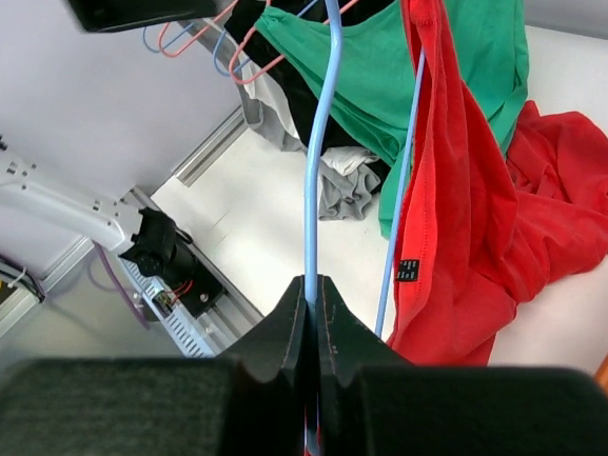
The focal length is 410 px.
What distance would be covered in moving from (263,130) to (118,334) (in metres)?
0.45

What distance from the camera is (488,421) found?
0.03 m

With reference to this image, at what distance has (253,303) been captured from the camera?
65.4 centimetres

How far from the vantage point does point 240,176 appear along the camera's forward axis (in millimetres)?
826

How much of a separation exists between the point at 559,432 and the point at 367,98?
53.4cm

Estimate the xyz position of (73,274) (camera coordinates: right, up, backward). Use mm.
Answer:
(-482, -97, -864)

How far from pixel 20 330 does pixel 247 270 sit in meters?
0.52

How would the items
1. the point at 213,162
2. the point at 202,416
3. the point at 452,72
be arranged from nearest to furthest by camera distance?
the point at 202,416 < the point at 452,72 < the point at 213,162

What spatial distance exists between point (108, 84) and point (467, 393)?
35.27 inches

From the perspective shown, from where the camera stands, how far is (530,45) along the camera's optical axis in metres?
0.72

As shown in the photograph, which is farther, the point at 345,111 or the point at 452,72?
the point at 345,111

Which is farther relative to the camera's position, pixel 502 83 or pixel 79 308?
pixel 79 308

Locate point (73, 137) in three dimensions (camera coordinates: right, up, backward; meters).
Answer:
(-0.443, 0.174, -0.799)

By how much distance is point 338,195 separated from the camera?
66.2 cm

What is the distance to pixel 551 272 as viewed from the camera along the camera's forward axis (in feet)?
1.61

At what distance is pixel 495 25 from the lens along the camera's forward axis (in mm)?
508

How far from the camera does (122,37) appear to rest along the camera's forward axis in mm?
764

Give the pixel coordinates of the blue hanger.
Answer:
(315, 169)
